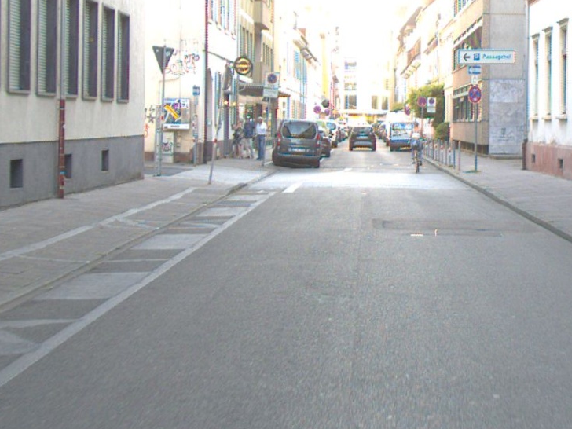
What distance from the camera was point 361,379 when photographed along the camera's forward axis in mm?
7944

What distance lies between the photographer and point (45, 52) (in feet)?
78.9

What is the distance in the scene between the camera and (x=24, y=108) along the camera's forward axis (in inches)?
873

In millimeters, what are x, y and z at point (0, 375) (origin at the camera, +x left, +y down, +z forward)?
(1799, 963, 8373)

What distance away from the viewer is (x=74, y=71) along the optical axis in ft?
85.9

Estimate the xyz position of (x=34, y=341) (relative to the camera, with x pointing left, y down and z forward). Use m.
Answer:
(1.82, 0.87, 9.60)

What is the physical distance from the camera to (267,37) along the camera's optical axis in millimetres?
74095

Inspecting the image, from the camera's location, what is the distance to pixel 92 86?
28.0 metres

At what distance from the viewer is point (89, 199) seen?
25.8 m

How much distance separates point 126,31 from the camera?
103ft

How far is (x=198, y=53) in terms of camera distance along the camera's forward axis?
45.6 m

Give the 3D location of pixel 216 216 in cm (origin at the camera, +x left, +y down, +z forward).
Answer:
(127, 3, 2356)
